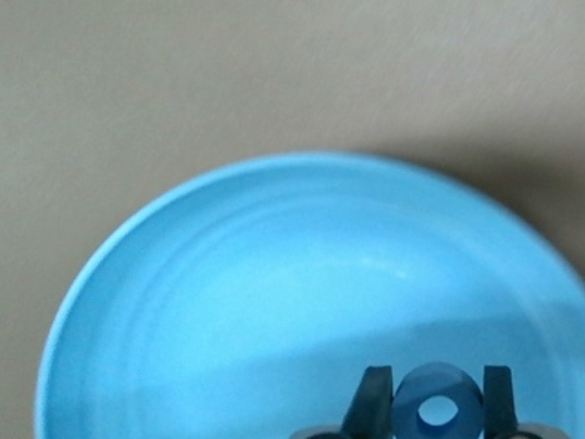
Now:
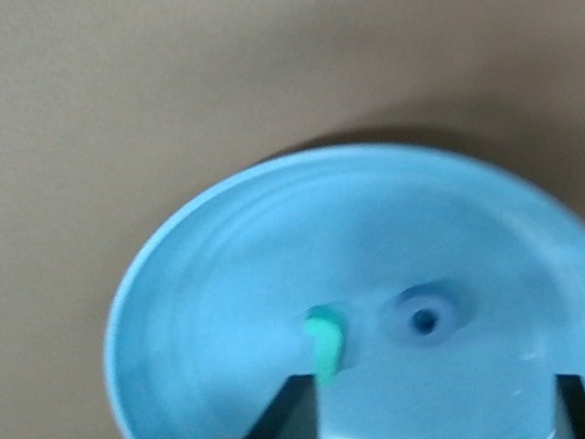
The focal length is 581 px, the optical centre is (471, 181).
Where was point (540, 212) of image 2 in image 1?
[548, 275]
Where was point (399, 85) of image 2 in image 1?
[428, 118]
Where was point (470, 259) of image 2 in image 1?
[463, 319]
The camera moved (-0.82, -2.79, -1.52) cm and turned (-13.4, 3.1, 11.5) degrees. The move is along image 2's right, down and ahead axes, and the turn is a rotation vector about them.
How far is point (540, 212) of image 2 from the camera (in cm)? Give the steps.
In image 1: (548, 275)
Lens distortion: small
With the camera's turn undone = (548, 275) rotated by (13.4, -3.1, -11.5) degrees = (519, 125)
Shift in y = 125 - 212 = -87 px
Pixels from centre = 125 - 181 = -56 px
Depth = (focal length * move down - pixels from centre * move ahead) / shift = (581 * (-2.79) - (-56) * (-1.52)) / (-87) = (-1620.99 - 85.12) / (-87) = -1706.11 / (-87) = 19.6 cm
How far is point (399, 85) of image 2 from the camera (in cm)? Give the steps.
In image 1: (428, 118)
Lens distortion: small
With the camera's turn undone = (428, 118) rotated by (13.4, -3.1, -11.5) degrees = (367, -12)
Shift in y = -12 - 85 = -97 px
Pixels from centre = -12 - 181 = -193 px
Depth = (focal length * move down - pixels from centre * move ahead) / shift = (581 * (-2.79) - (-193) * (-1.52)) / (-97) = (-1620.99 - 293.36) / (-97) = -1914.35 / (-97) = 19.7 cm
